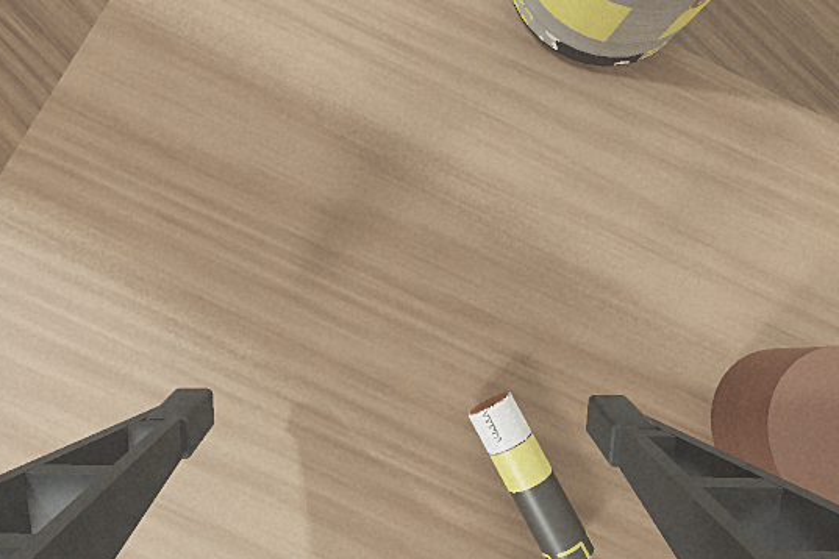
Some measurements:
how far sideways is the point at 619,509 from the tool tip
Give it in mm. Roughly is fine. Reply in plain English. Roughly 68 millimetres right for the point at 619,509.
Determine the vertical component, in the gripper camera image, of the battery's offset from the gripper's pointing line. Give it in mm. Roughly is fine. Reply in plain English. I'd say 31 millimetres down.
need to line up on the cylinder at 811,422, how much each way
Give it in mm. Roughly is fine. Reply in plain English. Roughly 116 millimetres right and 15 millimetres down.
The battery: how far in front of the fingers, along the direction the hand points, in mm? Roughly is fine. Reply in plain English. Looks like 23 millimetres.
How far left or right of the fingertips is the battery, in mm? Roughly is fine. Reply in plain English. It's 38 millimetres right.
How far in front of the end effector tip, along its axis, is the cylinder at 811,422, in mm? Roughly is fine. Reply in plain English. Estimated 27 millimetres.
quick check: the point at 811,125 left or right of the tool tip
Reply in plain English. I'm going with right.
